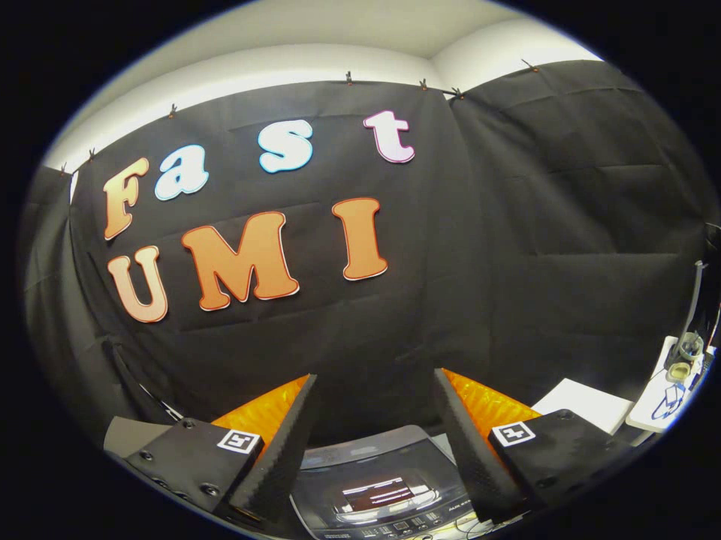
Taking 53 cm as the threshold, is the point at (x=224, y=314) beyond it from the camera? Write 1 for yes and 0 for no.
1
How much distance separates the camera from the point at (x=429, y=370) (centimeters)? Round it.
101
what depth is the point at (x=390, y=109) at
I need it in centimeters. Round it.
87
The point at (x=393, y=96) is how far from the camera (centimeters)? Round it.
87
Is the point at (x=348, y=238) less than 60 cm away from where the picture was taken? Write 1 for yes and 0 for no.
0
